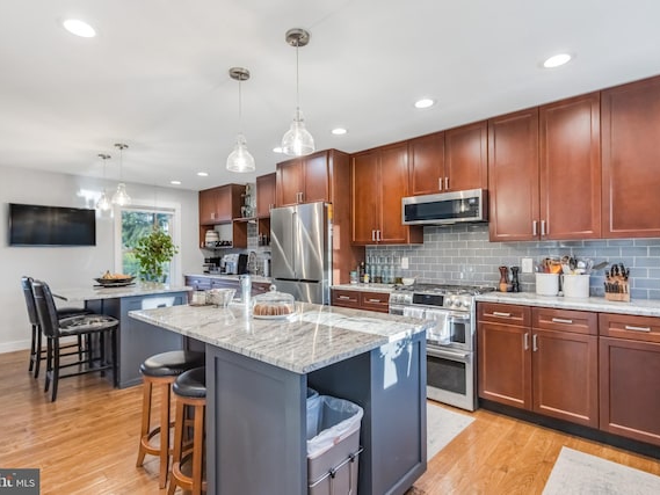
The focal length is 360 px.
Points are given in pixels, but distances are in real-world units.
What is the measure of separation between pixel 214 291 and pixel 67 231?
12.7 feet

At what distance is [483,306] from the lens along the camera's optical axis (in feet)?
9.46

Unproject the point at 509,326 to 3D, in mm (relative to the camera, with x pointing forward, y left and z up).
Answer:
(2755, -1378, -603)

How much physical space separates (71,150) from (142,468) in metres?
3.41

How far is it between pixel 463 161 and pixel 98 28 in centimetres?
283

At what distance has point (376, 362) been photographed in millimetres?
1613

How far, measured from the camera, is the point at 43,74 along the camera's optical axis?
7.46ft

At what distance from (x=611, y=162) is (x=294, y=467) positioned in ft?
9.30

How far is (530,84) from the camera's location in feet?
8.13

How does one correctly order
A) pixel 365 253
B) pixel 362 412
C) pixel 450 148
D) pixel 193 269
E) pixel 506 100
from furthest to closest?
pixel 193 269 > pixel 365 253 > pixel 450 148 > pixel 506 100 > pixel 362 412

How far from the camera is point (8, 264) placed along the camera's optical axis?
4.61 metres

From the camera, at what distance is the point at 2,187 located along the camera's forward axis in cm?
457

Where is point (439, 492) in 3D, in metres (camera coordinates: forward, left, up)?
(1.95, -0.59, -1.32)

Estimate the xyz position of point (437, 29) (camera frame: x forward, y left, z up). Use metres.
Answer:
(1.86, -0.56, 1.13)

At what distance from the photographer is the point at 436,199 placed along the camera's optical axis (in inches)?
134

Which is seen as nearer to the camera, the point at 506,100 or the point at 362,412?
the point at 362,412

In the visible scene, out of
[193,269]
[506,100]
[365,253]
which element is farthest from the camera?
[193,269]

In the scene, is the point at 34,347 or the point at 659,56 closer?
the point at 659,56

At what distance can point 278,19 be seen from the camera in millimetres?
1752

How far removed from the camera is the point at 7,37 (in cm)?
189

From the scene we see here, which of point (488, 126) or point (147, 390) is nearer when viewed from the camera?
point (147, 390)

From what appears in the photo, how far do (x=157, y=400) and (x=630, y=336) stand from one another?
11.7ft

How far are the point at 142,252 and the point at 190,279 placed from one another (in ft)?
6.73
